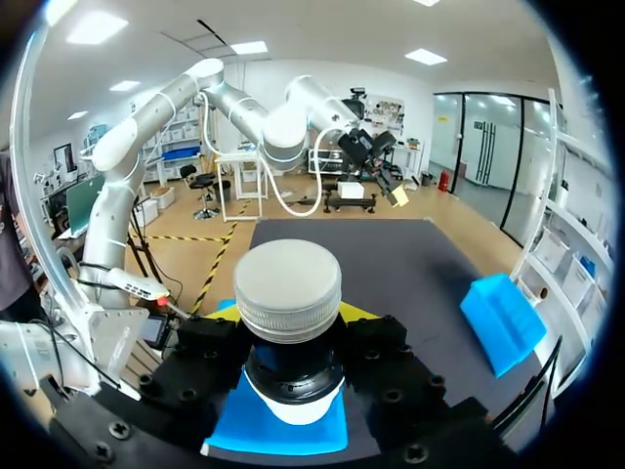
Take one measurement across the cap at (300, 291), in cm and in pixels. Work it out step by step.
Actual size: about 4.0 cm
Endpoints: (234, 291), (340, 291)
Size in pixels = 340 - 234 = 106 px
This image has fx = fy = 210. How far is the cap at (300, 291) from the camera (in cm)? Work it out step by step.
Distance = focal length * actual size / size in pixels = 210 * 4.0 / 106 = 7.9 cm
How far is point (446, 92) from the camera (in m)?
2.982
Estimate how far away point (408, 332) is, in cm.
32.0
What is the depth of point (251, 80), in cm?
332.1
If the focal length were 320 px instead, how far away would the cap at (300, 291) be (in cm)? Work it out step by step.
Distance = focal length * actual size / size in pixels = 320 * 4.0 / 106 = 12.1 cm
